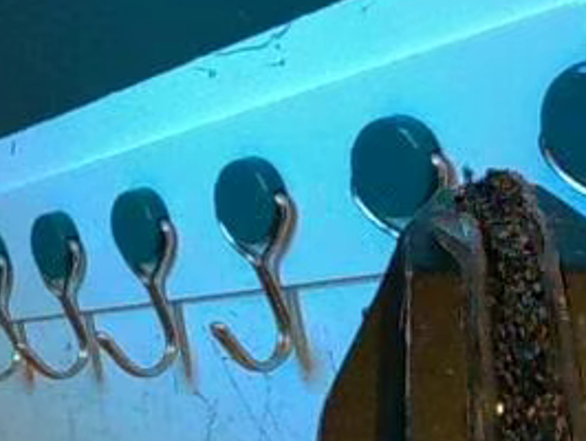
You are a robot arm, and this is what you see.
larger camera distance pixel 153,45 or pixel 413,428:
pixel 153,45
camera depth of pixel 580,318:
80 millimetres
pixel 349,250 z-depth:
161 millimetres
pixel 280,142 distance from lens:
170 millimetres
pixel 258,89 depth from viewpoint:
173 millimetres
